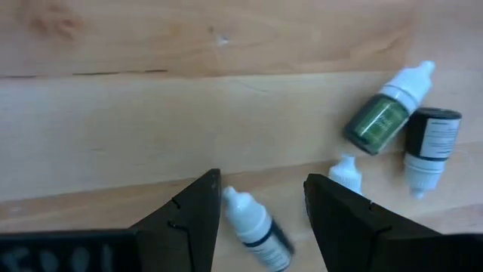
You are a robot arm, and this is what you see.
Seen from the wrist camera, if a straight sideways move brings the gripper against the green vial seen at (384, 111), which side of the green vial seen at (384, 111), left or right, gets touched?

left

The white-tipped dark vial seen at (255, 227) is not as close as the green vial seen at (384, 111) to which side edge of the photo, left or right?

right

